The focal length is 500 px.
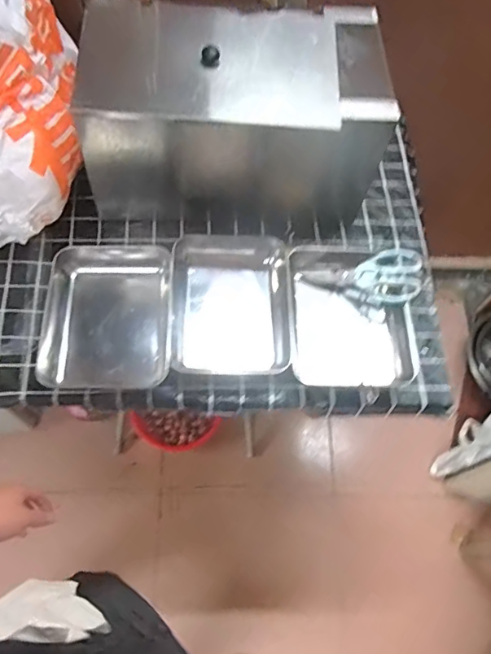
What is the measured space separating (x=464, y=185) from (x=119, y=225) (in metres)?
1.034

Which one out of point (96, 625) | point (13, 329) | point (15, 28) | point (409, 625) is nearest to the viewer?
point (96, 625)

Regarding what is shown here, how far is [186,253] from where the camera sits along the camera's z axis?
34.40 inches

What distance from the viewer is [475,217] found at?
1.568 m

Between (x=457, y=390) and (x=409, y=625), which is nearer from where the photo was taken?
(x=409, y=625)

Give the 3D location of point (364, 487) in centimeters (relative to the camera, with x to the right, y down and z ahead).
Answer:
(33.8, 45.9, 141.5)

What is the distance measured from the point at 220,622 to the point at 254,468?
0.416 metres

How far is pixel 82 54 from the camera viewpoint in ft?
2.584

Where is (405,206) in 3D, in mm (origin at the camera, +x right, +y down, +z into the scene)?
(309, -233, 1000)

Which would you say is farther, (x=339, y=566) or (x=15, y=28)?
(x=339, y=566)

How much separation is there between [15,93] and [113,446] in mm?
927

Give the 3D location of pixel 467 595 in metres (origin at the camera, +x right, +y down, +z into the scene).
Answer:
(0.585, 0.710, 1.301)

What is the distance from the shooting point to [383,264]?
872mm

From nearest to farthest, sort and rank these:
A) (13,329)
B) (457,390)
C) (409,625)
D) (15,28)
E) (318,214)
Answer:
(15,28) → (13,329) → (318,214) → (409,625) → (457,390)

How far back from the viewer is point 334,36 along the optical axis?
0.810m

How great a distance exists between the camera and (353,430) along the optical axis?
4.762ft

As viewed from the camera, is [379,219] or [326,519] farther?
[326,519]

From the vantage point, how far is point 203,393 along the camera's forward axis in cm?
78.7

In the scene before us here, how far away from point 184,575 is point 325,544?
397 millimetres

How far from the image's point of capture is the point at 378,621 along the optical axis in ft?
4.171

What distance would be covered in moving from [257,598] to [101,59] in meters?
1.296

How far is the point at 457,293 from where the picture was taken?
1758 millimetres

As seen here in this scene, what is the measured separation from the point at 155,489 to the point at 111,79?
3.354 feet
